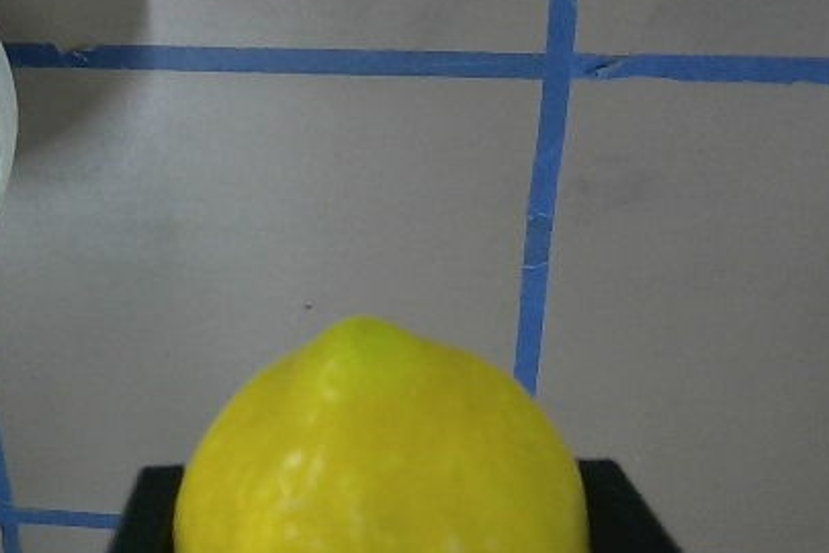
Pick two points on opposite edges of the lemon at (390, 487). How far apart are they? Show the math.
Real size ~ 5.5 cm
Edges: (183, 487), (580, 487)
Size in the image = 580 - 183 = 397 px
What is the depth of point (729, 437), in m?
0.407
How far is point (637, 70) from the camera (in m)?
0.346
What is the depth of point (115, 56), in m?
0.365
